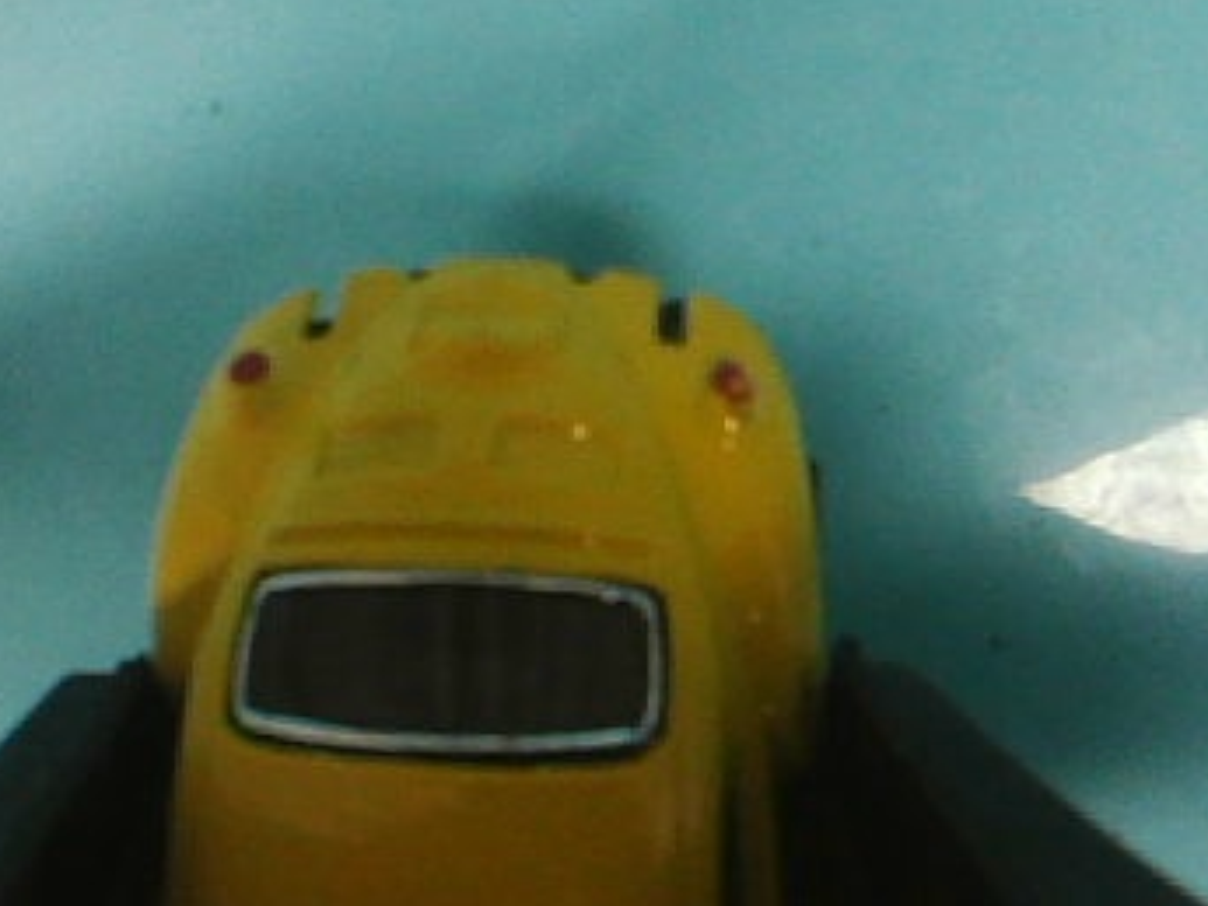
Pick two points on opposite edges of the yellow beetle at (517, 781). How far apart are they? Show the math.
Actual size ~ 4.0 cm
Endpoints: (180, 781), (782, 781)
Size in the image = 782 - 180 = 602 px
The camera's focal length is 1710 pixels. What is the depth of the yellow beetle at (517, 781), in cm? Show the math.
Distance from the camera = focal length * actual size / size in the image = 1710 * 4.0 / 602 = 11.4 cm
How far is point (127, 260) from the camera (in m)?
0.160
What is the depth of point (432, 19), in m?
0.153
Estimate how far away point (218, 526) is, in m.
0.119
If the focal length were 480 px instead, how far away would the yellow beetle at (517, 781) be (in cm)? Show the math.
Distance from the camera = focal length * actual size / size in the image = 480 * 4.0 / 602 = 3.2 cm
